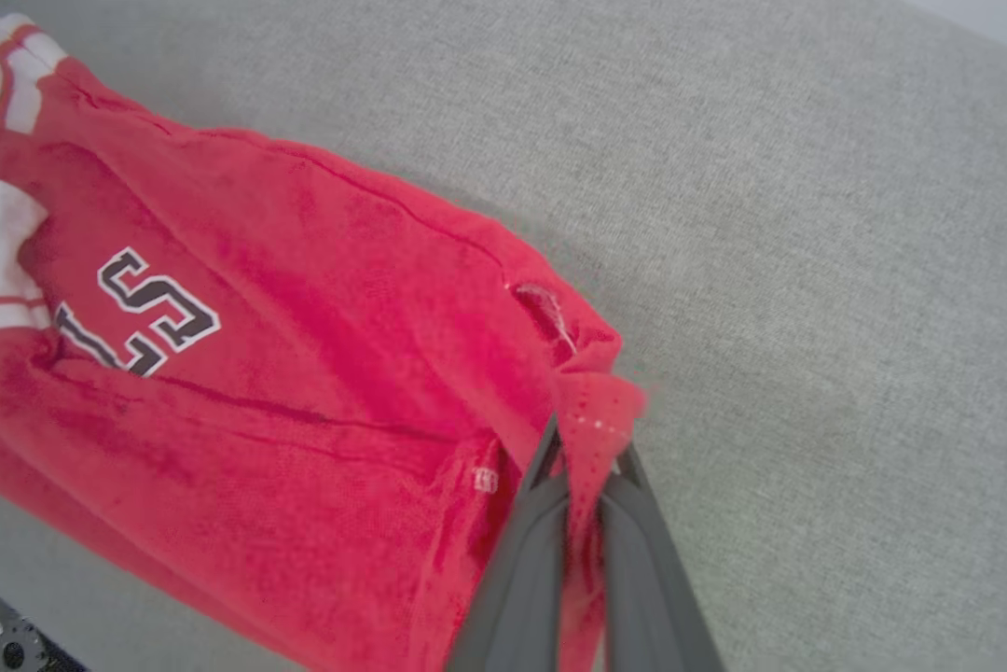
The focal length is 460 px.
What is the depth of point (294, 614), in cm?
16.0
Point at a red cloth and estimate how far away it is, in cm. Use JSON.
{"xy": [304, 355], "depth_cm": 18.1}
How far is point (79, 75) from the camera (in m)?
0.20
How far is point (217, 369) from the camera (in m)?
0.18
